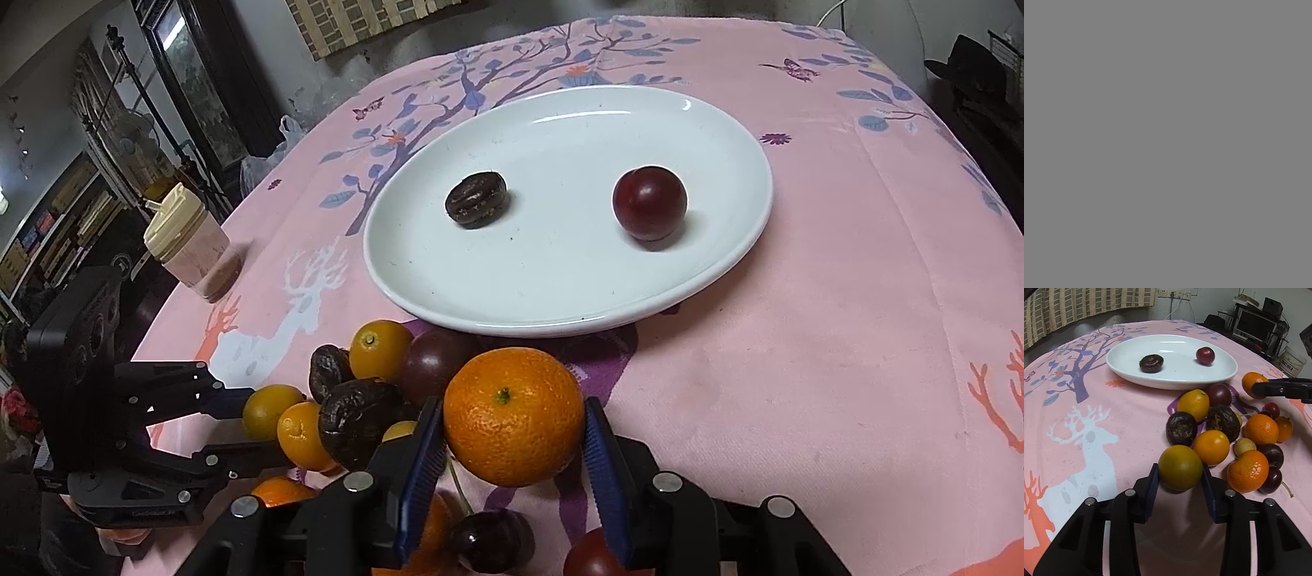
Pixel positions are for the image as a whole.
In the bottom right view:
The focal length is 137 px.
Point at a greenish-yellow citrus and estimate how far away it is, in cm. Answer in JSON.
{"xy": [1180, 467], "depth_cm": 9.9}
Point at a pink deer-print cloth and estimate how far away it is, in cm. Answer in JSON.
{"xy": [1097, 421], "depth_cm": 15.2}
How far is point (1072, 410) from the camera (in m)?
0.15
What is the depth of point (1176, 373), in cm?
22.1
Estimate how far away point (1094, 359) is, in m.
0.25
